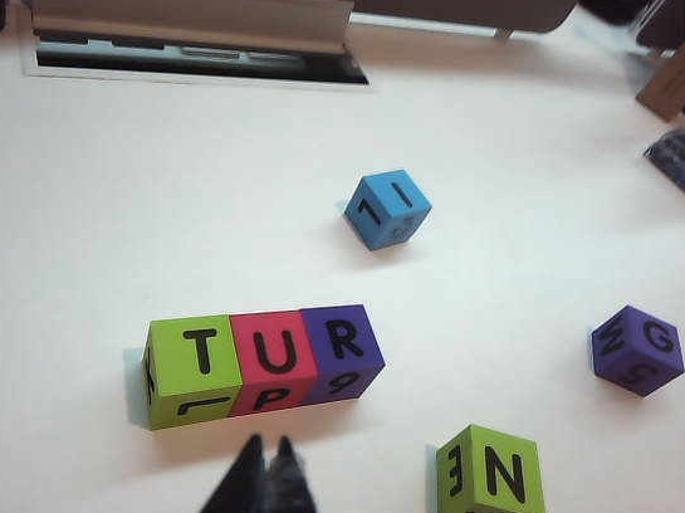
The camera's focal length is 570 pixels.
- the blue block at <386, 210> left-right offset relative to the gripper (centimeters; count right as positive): +6.1
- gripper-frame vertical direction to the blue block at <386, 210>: down
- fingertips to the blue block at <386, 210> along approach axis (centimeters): 38.2
